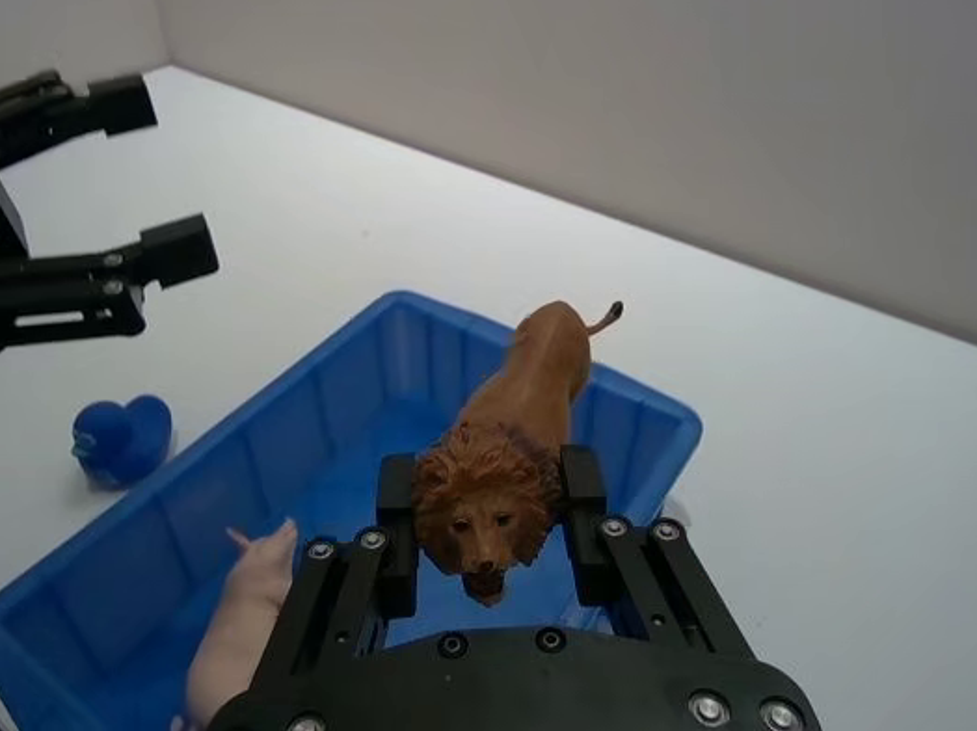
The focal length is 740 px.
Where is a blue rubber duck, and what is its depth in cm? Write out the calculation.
Position in the image: (123, 438)
Endpoints: (73, 442), (170, 442)
Size in pixels = 170 − 73 = 97 px
Real size ≈ 4.7 cm
Distance = focal length × real size ÷ size in pixels = 740 × 4.7 ÷ 97 = 35.9 cm
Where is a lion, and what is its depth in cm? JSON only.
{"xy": [521, 406], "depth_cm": 17.7}
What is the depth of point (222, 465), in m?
0.317
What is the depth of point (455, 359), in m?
0.392
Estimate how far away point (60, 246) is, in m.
0.570
